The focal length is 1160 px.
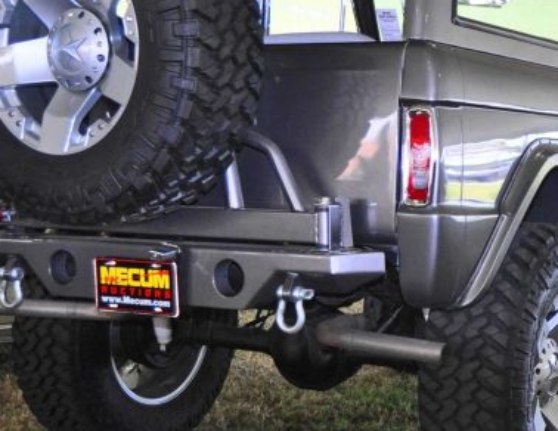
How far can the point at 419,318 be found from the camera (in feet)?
12.7

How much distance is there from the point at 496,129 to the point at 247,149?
0.77 metres

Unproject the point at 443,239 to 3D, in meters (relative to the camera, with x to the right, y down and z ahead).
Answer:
(0.45, 0.07, 3.18)

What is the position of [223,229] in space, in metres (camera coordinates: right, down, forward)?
(-0.16, 0.04, 3.30)

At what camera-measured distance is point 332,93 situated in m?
3.33

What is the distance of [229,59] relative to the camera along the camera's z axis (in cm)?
305

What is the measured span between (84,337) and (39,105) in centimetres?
122

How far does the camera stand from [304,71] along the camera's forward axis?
3401 mm

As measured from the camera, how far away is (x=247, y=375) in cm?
604

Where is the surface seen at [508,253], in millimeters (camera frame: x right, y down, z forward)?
(704, 116, 3536)

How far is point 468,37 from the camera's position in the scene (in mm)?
3494

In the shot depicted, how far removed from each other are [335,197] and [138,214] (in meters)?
0.56

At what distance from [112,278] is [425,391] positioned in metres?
0.98

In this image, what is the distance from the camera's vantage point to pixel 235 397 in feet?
18.1

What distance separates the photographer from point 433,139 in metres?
3.16

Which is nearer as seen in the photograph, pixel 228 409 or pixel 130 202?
pixel 130 202

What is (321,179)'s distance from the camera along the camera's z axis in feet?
11.0

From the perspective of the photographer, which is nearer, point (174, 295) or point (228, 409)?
point (174, 295)

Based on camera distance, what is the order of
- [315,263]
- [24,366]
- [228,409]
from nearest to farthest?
[315,263], [24,366], [228,409]

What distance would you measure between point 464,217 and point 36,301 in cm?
135

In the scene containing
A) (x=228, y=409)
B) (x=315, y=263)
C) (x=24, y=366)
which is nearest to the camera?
(x=315, y=263)

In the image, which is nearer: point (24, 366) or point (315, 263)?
point (315, 263)

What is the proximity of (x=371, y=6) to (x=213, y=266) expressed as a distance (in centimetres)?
159
